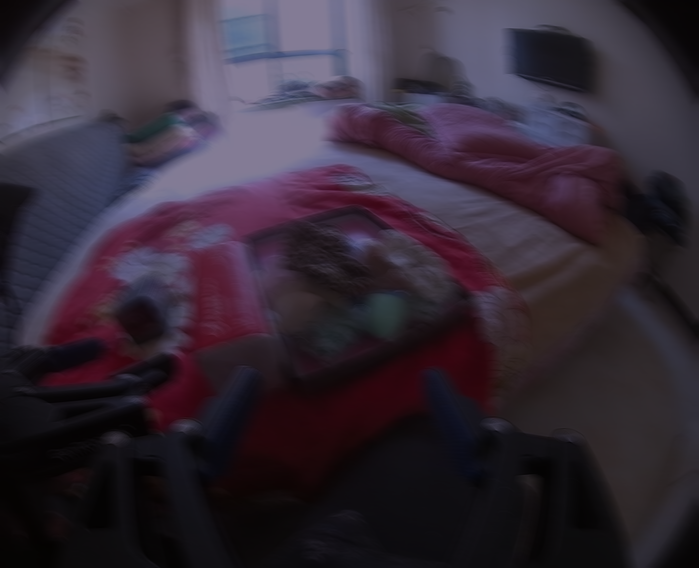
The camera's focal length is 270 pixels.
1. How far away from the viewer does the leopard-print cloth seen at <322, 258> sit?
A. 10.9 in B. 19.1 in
A
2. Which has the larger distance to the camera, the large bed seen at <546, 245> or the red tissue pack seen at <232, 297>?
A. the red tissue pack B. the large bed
B
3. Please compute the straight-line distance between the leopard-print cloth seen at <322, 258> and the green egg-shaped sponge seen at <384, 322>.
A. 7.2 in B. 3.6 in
B
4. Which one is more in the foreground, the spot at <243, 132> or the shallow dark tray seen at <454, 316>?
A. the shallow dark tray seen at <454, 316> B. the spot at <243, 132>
A
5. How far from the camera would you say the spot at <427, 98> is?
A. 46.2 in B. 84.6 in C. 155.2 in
B
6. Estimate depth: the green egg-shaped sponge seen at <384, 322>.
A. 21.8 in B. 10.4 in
B
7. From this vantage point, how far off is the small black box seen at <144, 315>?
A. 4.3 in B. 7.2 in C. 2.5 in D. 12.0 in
D
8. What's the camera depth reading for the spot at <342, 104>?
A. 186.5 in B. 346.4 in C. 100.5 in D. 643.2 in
C
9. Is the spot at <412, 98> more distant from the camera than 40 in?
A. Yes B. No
A
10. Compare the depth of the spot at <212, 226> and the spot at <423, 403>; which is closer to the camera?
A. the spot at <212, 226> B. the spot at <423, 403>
B
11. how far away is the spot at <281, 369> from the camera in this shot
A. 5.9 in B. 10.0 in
B
